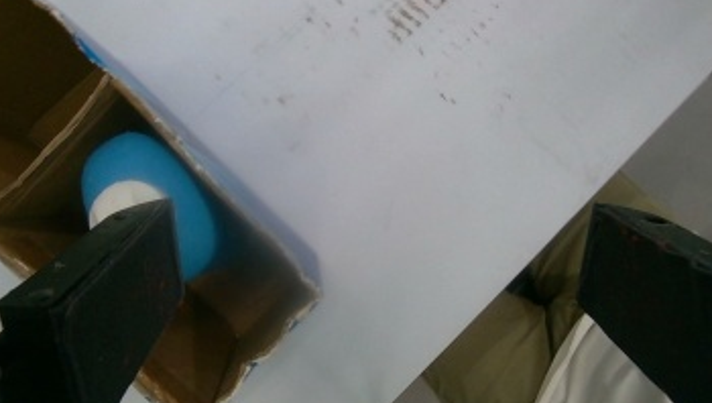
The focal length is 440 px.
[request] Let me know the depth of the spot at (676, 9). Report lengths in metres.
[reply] 0.400 m.
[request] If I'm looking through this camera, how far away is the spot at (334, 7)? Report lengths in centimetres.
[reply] 35.9 cm.
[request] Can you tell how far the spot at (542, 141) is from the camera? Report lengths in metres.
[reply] 0.381 m.
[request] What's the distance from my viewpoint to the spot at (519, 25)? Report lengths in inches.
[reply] 15.0 in.
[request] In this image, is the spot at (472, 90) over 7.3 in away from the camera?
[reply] Yes.
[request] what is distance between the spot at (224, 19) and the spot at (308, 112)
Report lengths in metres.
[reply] 0.102 m.
